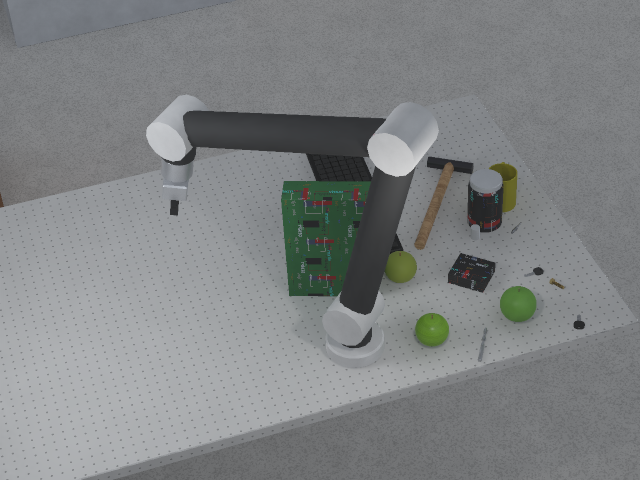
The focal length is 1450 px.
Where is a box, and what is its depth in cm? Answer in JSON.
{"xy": [471, 272], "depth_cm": 319.3}
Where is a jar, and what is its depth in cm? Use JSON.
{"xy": [485, 200], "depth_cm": 326.2}
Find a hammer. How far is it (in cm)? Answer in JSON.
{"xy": [439, 193], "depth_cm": 340.8}
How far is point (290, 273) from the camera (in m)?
3.160
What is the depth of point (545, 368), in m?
3.932
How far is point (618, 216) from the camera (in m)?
4.388
